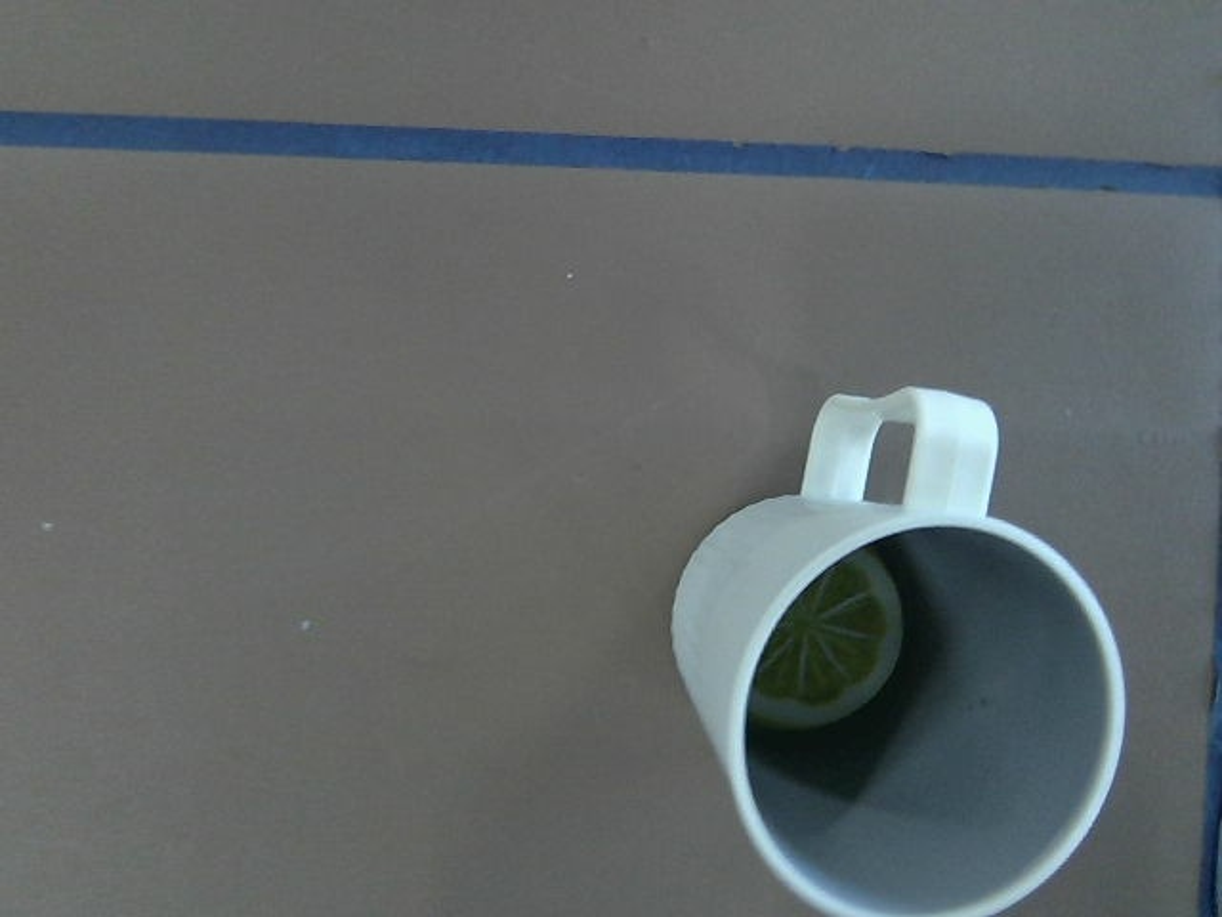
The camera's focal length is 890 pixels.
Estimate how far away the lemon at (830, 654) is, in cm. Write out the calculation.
Real size ≈ 5.3 cm
Endpoints: (781, 728), (885, 572)
Apparent size = √((885 - 781)² + (728 - 572)²) = 187 px
Distance from the camera = focal length · real size / apparent size = 890 · 5.3 / 187 = 25.2 cm
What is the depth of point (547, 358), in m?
0.263
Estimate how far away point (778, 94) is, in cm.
26.7
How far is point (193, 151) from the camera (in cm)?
25.3
